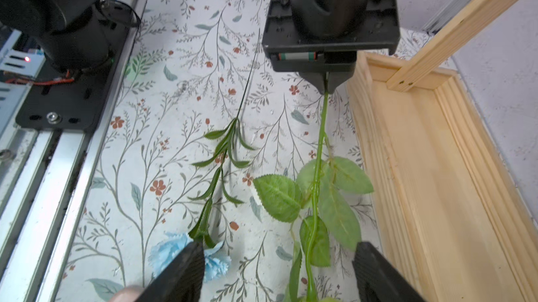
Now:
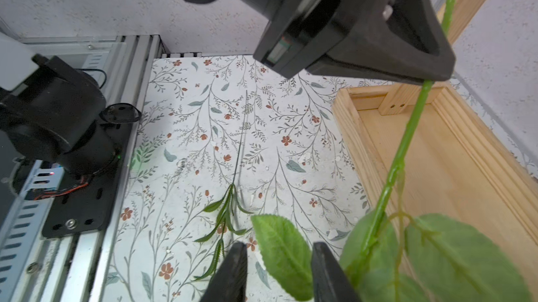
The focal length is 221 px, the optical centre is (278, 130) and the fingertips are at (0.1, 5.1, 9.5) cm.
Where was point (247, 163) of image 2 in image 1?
[252, 102]
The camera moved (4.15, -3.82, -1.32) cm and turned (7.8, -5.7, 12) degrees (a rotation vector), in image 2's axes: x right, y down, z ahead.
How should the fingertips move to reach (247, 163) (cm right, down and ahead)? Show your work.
In image 1: (252, 102)
Lens distortion: small, but non-square pixels can throw off triangulation
Depth ≈ 35.9 cm
Right of the camera ≈ -5.1 cm
Down from the camera ≈ 5.1 cm
From the fingertips = (right, down, depth) - fingertips = (-5.1, 5.1, 35.9) - (0.1, 5.1, 9.5) = (-5.2, 0.0, 26.4) cm
Between the fingers? no
